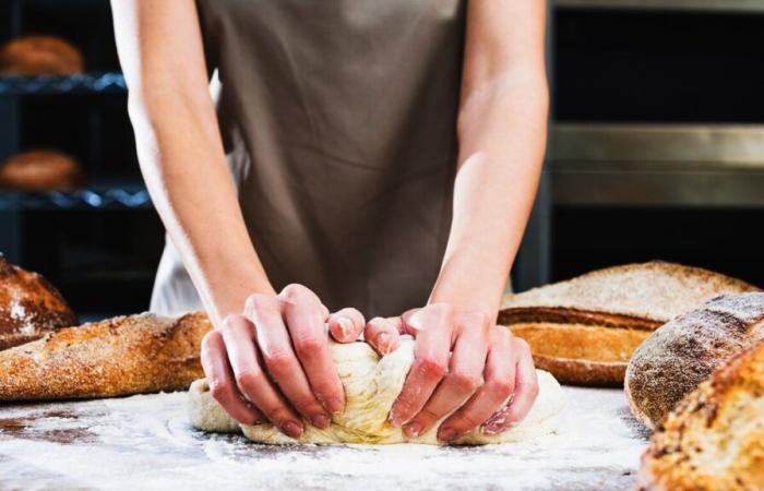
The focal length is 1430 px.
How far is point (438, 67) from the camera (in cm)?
181.4
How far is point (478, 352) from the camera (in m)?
1.270
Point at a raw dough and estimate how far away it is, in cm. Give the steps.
Position in the image: (372, 405)
Edge pixels: (189, 405), (562, 402)
Apparent size = √((562 − 189)² + (405 − 402)²) = 373 px
Real size ≈ 34.0 cm
Distance from the camera = focal length × real size / apparent size = 1430 × 34.0 / 373 = 130.3 cm
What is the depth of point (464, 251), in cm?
144.0
